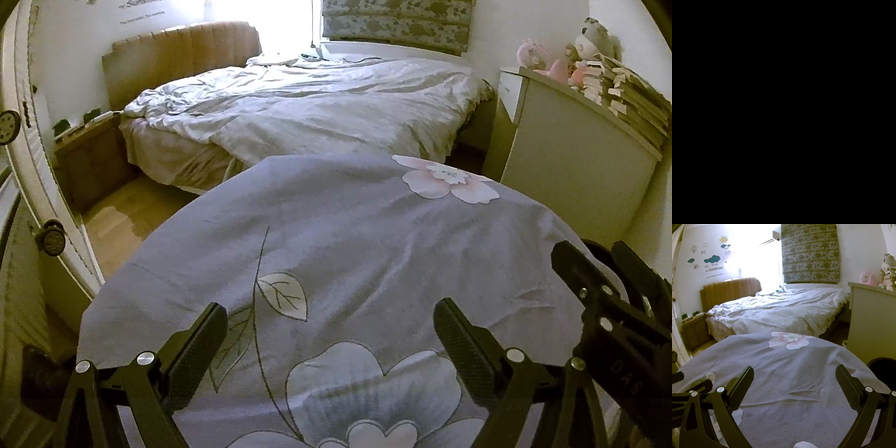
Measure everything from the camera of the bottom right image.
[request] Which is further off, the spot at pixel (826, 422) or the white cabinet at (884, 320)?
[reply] The farther one is the white cabinet at (884, 320).
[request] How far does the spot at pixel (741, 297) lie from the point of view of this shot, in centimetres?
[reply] About 231.3 cm.
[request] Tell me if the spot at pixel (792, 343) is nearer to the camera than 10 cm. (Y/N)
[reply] N
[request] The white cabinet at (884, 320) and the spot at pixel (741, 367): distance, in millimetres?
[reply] 794 mm or so.
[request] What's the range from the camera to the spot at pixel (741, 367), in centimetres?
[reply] The spot at pixel (741, 367) sits about 24.7 cm away.
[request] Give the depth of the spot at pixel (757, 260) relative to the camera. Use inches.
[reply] Somewhere near 91.1 in.
